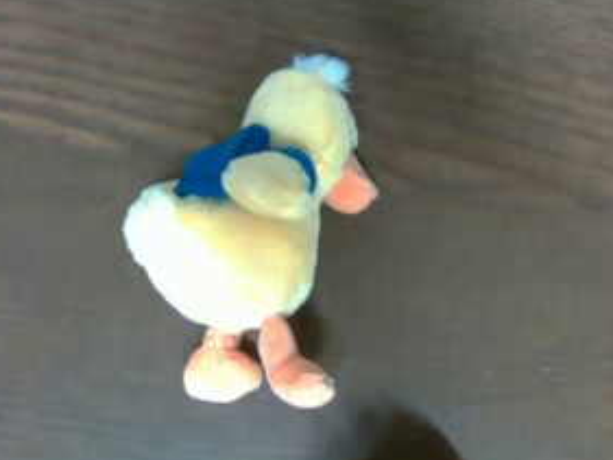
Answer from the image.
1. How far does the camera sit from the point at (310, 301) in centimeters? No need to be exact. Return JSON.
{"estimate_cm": 34}
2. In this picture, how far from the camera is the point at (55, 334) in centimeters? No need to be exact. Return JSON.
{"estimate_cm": 33}
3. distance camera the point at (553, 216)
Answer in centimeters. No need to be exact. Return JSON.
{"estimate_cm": 34}
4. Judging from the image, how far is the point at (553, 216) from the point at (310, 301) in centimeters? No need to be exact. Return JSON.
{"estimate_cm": 13}
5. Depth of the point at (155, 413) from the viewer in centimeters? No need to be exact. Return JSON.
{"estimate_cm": 33}
